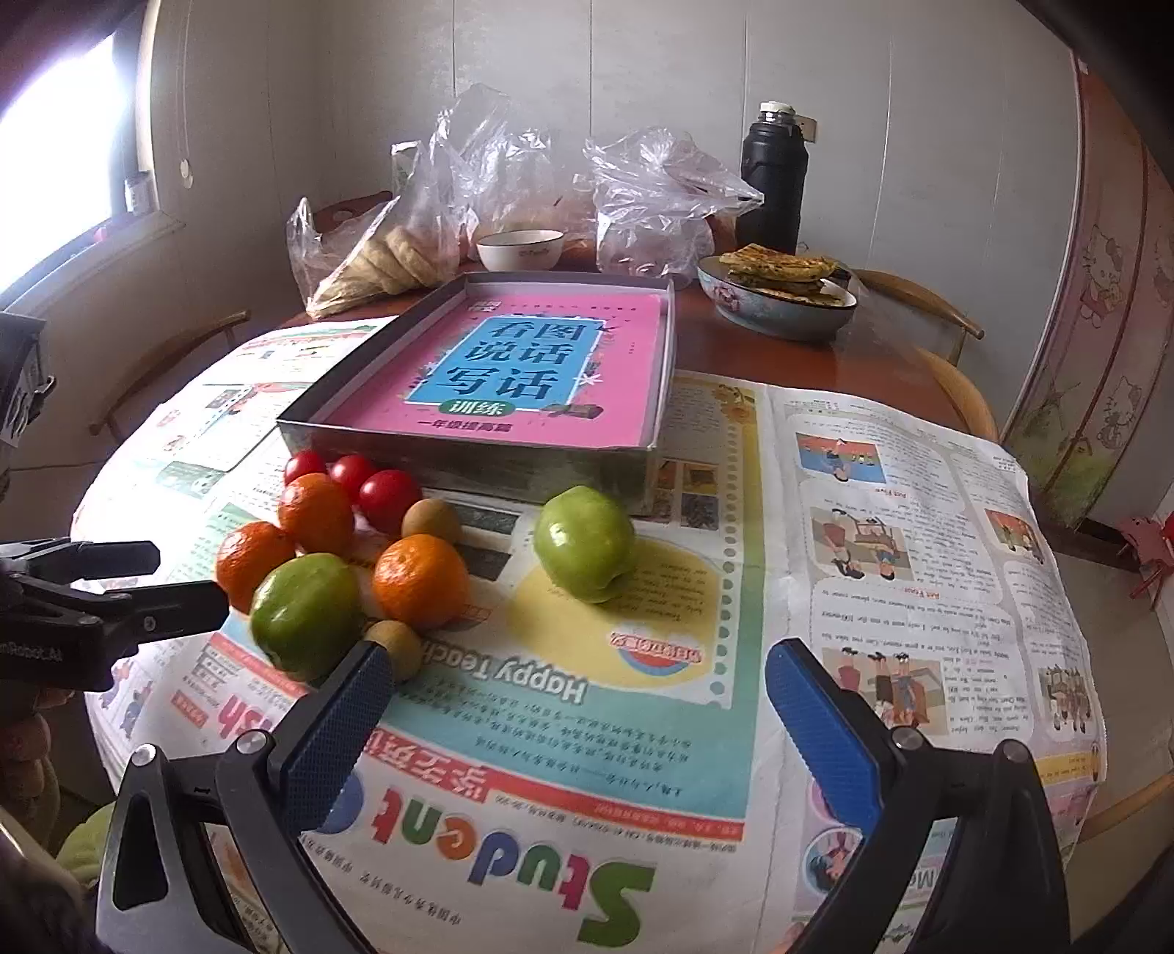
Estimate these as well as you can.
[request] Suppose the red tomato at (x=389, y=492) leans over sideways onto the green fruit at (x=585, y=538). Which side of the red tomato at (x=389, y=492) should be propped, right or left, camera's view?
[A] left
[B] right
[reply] [B]
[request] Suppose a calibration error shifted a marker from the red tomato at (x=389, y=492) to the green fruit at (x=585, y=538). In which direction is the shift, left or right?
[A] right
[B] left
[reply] [A]
